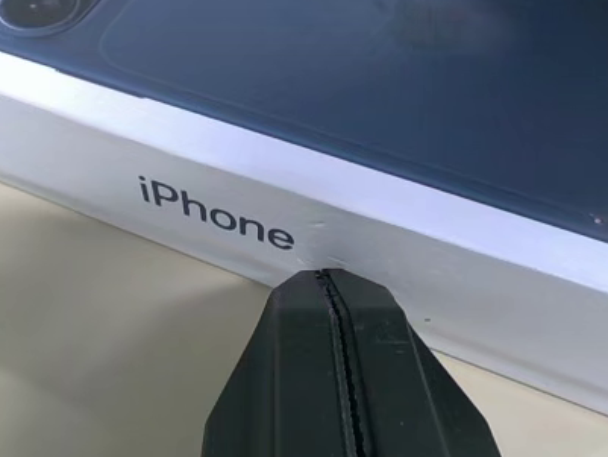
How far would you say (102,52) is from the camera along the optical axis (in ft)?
0.315

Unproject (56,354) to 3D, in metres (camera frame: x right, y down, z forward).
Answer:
(-0.043, 0.022, 0.102)

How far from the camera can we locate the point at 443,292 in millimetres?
90

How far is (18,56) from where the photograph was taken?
0.094m

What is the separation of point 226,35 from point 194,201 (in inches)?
1.22

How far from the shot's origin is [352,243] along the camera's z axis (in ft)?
0.289

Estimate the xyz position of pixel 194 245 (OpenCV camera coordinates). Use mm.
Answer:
(-19, 3, 105)

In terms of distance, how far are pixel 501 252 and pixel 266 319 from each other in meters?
0.032

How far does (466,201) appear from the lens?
0.087m

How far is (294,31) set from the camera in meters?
0.105

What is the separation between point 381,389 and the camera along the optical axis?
64 mm

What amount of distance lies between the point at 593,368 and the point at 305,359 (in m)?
0.051

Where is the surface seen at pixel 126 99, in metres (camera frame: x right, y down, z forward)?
(-0.027, -0.020, 0.090)

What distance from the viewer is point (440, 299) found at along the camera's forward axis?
9.3 cm

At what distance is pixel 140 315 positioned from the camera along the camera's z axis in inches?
4.23

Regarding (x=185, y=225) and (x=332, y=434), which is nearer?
(x=332, y=434)

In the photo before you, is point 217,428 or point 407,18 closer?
point 217,428

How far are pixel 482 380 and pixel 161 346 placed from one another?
5.6cm

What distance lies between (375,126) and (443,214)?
19 millimetres

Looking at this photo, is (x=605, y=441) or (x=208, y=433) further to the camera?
(x=605, y=441)

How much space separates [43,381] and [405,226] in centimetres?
6.6
